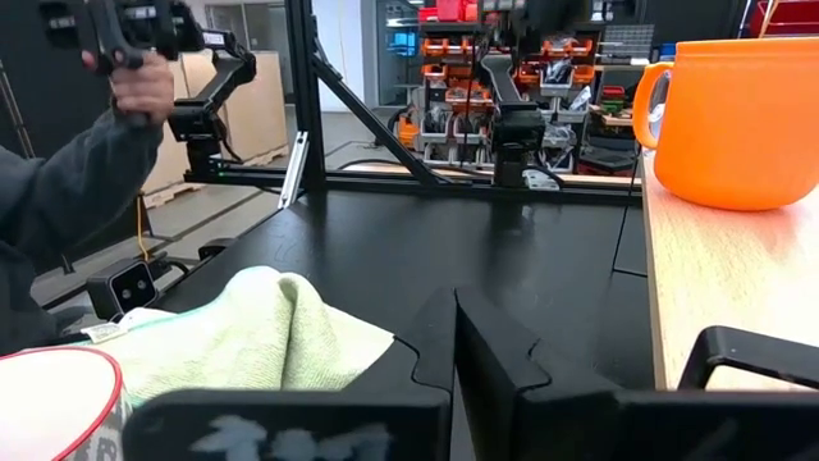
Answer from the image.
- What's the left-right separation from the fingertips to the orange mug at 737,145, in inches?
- right by 6.5 inches
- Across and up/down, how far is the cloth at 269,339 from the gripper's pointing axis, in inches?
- left by 3.9 inches, then down by 3.8 inches
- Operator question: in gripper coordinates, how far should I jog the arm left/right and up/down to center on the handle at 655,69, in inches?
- right by 6.2 inches, then up by 2.4 inches
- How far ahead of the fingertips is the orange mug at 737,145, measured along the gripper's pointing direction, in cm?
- 13.0 centimetres
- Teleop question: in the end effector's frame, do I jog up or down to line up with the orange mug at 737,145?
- up
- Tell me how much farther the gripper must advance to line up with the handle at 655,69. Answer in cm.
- 21.1 centimetres
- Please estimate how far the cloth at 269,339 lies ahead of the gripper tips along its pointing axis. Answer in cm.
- 12.3 centimetres
